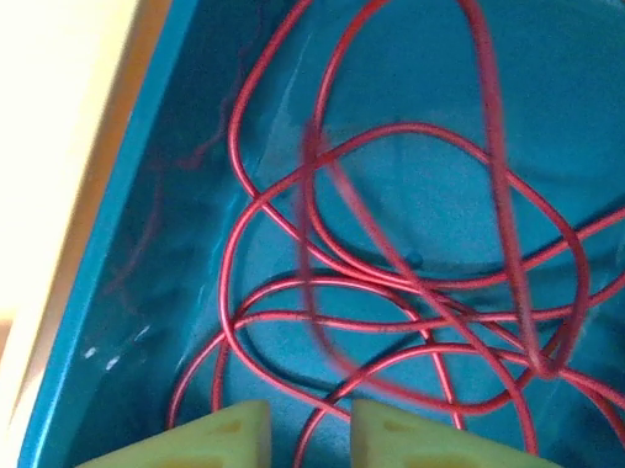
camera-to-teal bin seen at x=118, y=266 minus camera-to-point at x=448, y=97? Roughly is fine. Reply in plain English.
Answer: Roughly -5 centimeters.
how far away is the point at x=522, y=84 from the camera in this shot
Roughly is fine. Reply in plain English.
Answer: About 16 centimeters from the camera.
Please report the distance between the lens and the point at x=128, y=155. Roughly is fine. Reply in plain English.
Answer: Approximately 10 centimeters.
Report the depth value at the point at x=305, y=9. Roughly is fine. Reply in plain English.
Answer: It's 16 centimeters away.
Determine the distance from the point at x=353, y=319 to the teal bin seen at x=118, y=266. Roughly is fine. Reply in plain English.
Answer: Somewhere around 8 centimeters.
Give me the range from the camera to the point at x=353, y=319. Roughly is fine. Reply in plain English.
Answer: That's 17 centimeters.
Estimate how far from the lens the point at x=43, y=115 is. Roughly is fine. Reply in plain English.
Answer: Around 17 centimeters.
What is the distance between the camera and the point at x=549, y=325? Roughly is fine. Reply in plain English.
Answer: I'd estimate 17 centimeters.
